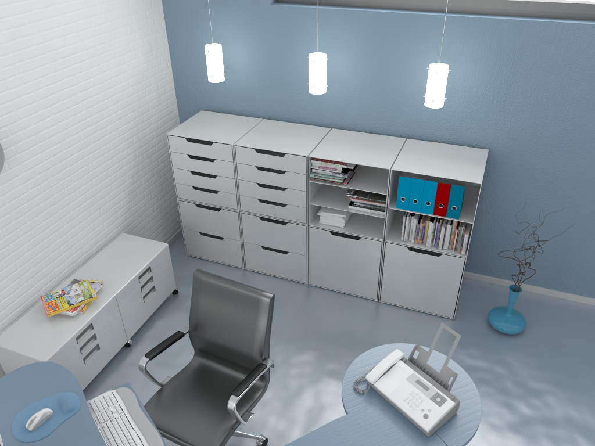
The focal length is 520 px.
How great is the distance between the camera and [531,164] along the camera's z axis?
3.56 metres

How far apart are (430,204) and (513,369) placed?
4.01 feet

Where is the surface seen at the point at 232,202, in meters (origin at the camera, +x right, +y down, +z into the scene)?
(-0.50, -0.16, 4.01)

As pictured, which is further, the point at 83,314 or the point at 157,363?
the point at 157,363

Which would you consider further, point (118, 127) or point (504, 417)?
point (118, 127)

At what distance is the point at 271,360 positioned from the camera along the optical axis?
2717 mm

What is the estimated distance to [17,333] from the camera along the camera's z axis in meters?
3.08

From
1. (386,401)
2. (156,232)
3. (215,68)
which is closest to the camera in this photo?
(386,401)

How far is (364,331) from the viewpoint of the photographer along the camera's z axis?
3716 mm

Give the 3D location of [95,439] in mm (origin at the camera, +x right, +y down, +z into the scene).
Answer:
(-852, 910, 2167)

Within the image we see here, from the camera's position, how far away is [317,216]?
155 inches

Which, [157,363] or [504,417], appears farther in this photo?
[157,363]

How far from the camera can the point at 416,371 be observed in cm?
235

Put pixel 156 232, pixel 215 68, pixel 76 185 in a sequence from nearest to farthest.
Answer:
pixel 76 185 < pixel 215 68 < pixel 156 232

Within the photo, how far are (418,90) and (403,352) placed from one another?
1.90 meters

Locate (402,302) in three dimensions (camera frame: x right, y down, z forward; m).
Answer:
(0.79, 0.60, 3.90)

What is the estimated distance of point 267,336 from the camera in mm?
2689

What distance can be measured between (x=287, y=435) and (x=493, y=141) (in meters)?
2.37

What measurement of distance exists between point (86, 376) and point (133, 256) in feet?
2.86

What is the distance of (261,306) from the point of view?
8.68 ft

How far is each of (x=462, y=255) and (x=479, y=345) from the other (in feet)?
2.15

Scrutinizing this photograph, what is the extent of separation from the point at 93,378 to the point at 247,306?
4.44 feet

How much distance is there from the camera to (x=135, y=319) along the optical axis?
11.9 ft
